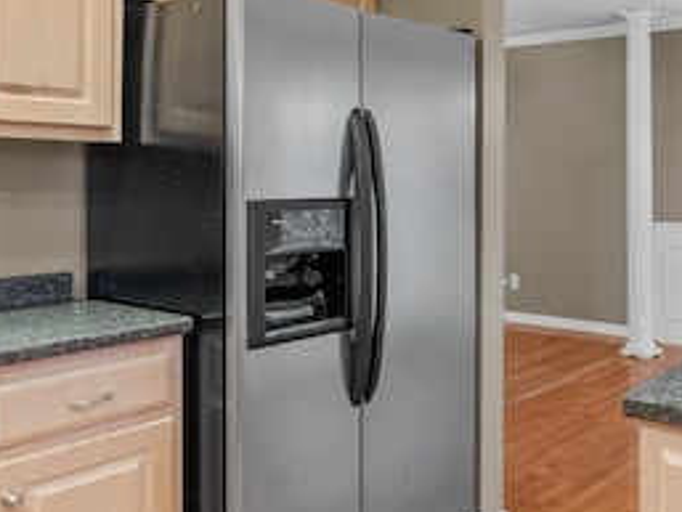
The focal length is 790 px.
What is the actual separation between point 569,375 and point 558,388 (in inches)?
11.7

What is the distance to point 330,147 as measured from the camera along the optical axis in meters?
2.23

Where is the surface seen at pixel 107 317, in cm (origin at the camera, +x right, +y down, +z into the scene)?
(-57, 14, 229)

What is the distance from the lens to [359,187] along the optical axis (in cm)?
229

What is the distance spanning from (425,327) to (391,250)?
296 millimetres

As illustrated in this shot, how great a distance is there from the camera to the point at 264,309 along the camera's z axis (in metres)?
2.15

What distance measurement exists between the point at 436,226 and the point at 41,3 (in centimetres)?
122

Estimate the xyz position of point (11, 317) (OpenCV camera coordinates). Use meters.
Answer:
(-0.81, 0.14, 2.37)

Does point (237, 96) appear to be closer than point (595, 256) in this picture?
Yes

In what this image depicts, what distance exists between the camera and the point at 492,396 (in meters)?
2.78

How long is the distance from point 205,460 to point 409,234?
2.65ft

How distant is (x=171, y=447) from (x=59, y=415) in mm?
299

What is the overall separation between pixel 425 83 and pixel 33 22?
1038 millimetres

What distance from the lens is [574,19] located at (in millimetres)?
5509

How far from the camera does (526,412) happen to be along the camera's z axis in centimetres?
433

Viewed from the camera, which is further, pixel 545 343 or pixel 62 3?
pixel 545 343

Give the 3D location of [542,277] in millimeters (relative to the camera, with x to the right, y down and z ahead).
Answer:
(1639, 183, 6337)

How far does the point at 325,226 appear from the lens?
225cm

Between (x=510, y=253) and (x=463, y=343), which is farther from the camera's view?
(x=510, y=253)

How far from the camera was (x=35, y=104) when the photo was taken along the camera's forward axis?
221cm

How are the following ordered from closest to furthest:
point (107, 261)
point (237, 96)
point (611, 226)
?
point (237, 96), point (107, 261), point (611, 226)

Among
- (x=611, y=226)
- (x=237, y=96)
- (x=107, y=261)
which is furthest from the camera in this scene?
(x=611, y=226)

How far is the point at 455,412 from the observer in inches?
105
